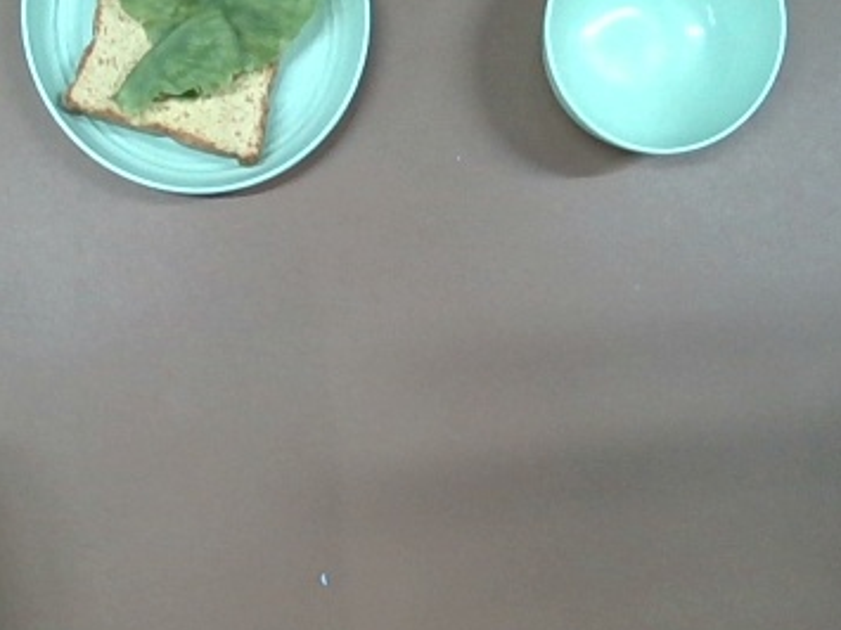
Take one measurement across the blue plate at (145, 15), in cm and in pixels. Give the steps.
True size ≈ 19.8 cm
Edge pixels: (22, 15), (368, 15)
Size in the image = 368 − 22 = 346 px
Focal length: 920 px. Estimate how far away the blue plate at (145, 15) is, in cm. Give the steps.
Distance from the camera = focal length × true size / size in the image = 920 × 19.8 / 346 = 52.6 cm
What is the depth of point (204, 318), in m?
0.559
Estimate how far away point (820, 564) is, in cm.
58.7
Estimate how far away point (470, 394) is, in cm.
56.9
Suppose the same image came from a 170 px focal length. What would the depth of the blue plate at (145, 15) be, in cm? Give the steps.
Distance from the camera = focal length × true size / size in the image = 170 × 19.8 / 346 = 9.7 cm
